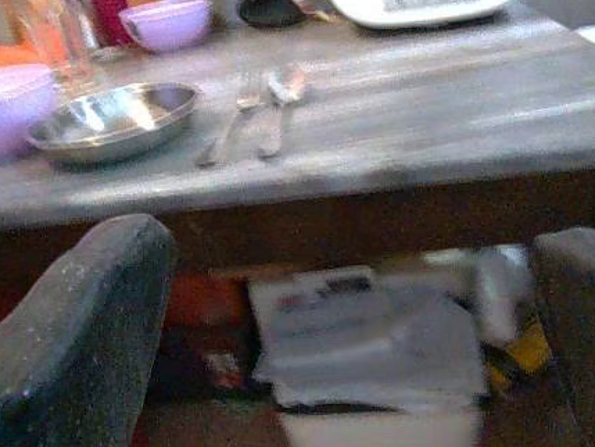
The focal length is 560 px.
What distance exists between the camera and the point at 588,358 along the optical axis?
0.084 meters

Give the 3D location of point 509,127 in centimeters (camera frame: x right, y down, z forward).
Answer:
(15.5, -7.0, 41.1)

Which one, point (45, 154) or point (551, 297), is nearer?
point (551, 297)

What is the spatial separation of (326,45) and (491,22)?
0.686 ft

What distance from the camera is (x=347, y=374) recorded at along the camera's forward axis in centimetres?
85.1

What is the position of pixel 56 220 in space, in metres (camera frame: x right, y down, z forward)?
(-0.185, -0.003, 0.429)

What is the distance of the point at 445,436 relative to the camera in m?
0.868

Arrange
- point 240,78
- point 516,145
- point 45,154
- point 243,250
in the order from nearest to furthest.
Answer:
point 516,145, point 243,250, point 45,154, point 240,78

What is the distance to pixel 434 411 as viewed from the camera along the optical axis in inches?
32.83

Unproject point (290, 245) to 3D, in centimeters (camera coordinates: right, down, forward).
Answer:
(-0.6, 1.6, 43.6)

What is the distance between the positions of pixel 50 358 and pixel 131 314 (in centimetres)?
2.0

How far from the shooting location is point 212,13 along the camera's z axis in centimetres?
95.3

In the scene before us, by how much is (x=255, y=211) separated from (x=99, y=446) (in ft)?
1.141

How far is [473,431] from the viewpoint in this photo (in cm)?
86.0

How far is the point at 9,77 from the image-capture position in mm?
584

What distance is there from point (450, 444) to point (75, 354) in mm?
917

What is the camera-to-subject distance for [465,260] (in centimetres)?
100.5

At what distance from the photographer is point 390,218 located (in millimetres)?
413

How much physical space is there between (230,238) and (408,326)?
531mm

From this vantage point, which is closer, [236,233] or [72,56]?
[236,233]

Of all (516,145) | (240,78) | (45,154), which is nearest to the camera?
(516,145)

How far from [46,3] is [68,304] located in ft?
2.320

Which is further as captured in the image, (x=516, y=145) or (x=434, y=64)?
(x=434, y=64)
